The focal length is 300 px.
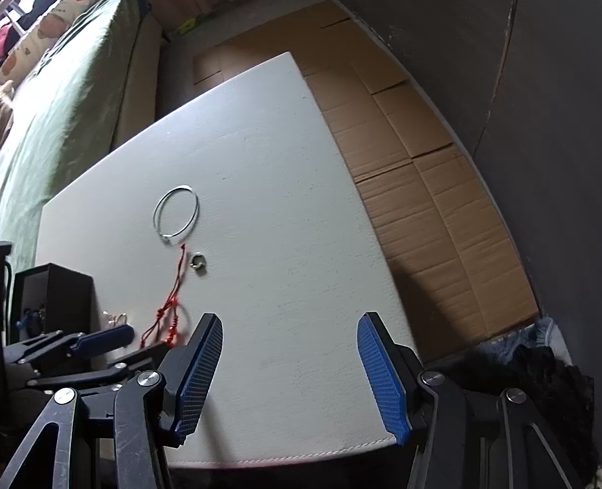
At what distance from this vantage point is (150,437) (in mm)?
52

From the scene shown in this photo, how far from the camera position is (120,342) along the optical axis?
0.690 ft

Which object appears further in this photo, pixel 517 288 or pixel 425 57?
pixel 425 57

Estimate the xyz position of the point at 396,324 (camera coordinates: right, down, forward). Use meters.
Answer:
(0.058, 0.048, 0.173)

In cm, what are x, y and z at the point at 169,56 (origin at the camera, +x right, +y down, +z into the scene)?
(-64.9, -94.5, 119.0)

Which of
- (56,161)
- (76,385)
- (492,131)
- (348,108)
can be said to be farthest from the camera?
(348,108)

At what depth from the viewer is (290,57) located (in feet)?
0.91

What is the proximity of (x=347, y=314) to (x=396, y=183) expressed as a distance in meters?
0.56

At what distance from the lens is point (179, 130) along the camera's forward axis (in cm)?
29.2

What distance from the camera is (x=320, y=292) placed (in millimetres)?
196

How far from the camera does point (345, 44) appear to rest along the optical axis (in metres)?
0.87

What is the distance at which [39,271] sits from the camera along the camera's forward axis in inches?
9.17

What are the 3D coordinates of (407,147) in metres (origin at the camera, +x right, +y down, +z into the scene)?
(0.268, -0.241, 0.692)

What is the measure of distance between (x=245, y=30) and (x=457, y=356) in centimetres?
140.9

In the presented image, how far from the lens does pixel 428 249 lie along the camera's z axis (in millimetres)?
605

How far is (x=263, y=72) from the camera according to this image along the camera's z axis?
280 mm

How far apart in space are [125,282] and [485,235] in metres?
0.66

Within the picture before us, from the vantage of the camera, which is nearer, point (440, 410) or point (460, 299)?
point (440, 410)

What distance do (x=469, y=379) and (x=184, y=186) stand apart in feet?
1.96

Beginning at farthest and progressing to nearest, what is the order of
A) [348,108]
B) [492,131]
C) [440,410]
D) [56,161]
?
[348,108]
[492,131]
[56,161]
[440,410]

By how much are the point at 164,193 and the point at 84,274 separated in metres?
0.14

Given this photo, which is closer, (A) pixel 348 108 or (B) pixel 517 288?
(B) pixel 517 288

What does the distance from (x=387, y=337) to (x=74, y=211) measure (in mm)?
400
